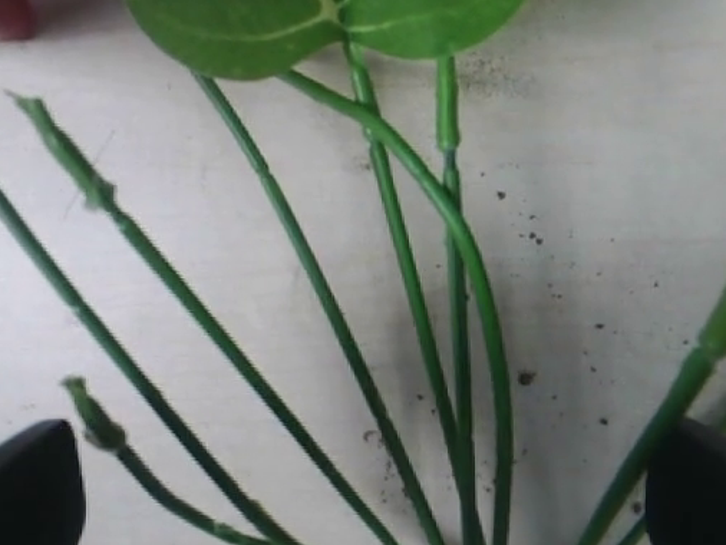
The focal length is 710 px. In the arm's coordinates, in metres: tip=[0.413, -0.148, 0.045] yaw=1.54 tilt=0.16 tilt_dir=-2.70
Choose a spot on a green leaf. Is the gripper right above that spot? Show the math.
Green leaf: at (236, 25)
Going straight down, the gripper lands at: (379, 362)
Gap right in the picture ≈ -0.022 m
Gap up in the picture ≈ 0.073 m
Picture right, in the arm's axes = (cos(yaw), sin(yaw)) = (cos(1.54), sin(1.54)) = (0.031, 1.000)
Picture up, in the arm's axes = (-sin(yaw), cos(yaw)) = (-1.000, 0.031)
Move = gap right * picture right + gap up * picture up = -0.022 * (0.031, 1.000) + 0.073 * (-1.000, 0.031) = (-0.074, -0.020) m
Goal = tip + move = (0.413, -0.148) + (-0.074, -0.020) = (0.339, -0.168) m
Distance to move = sqrt((-0.074)^2 + (-0.020)^2) = 0.077 m
Lined up (within 0.02 m)? 0.077 >= 0.02, so no
